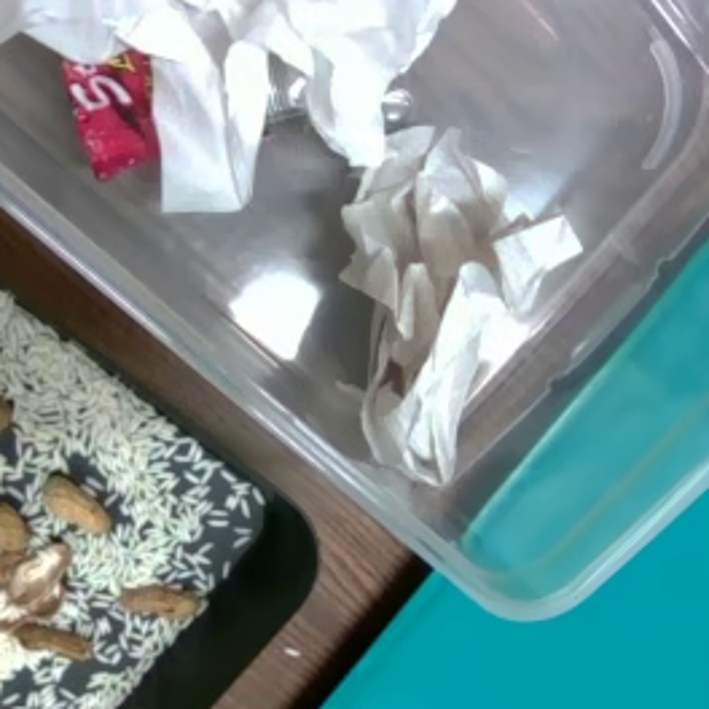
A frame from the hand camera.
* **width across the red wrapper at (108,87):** 2 centimeters
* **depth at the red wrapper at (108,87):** 22 centimeters
